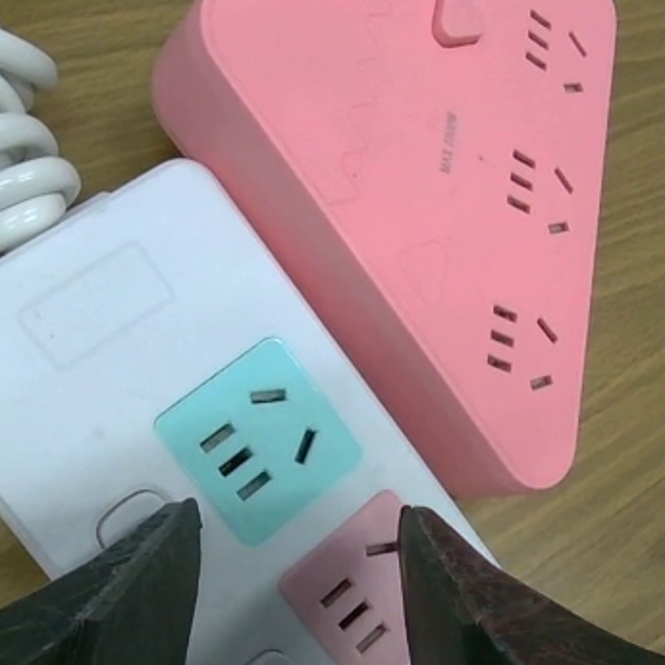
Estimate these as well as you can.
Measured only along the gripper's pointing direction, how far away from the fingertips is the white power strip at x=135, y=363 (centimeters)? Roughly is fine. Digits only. 2
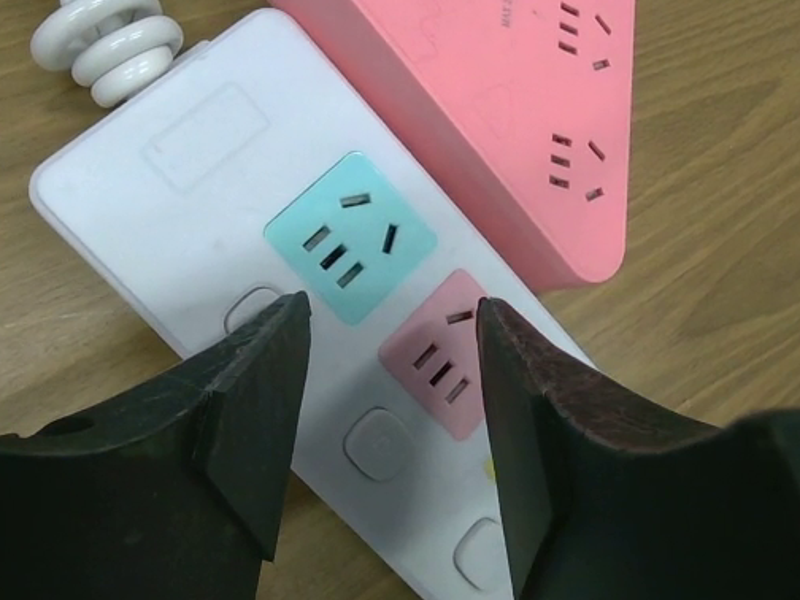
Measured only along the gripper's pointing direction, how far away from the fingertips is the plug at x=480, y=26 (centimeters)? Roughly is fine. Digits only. 6
